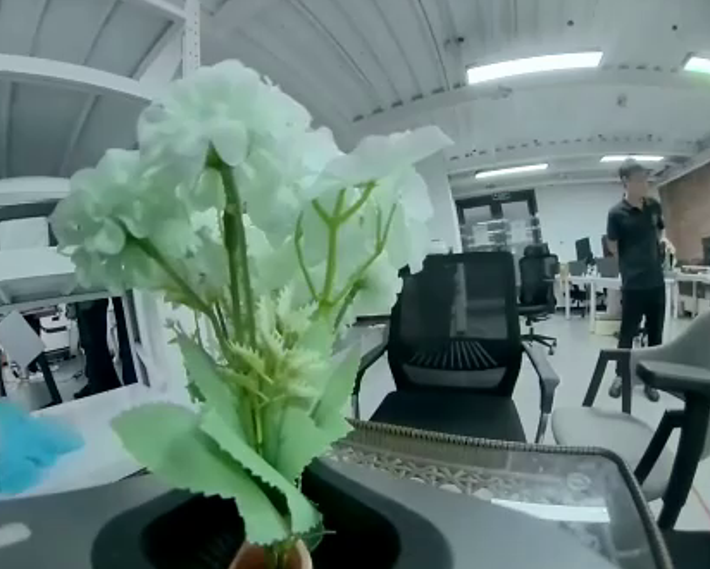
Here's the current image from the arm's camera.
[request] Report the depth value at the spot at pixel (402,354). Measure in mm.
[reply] I'd estimate 991 millimeters.
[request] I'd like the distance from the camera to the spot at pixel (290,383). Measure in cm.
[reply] About 7.3 centimeters from the camera.
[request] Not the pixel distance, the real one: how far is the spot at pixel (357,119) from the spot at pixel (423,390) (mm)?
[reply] ~3043 millimeters
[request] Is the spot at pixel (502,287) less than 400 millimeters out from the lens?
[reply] No
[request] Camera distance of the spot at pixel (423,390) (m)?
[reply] Approximately 0.999 meters.
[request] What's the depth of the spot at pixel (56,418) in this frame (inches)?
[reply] It's about 13.9 inches away.
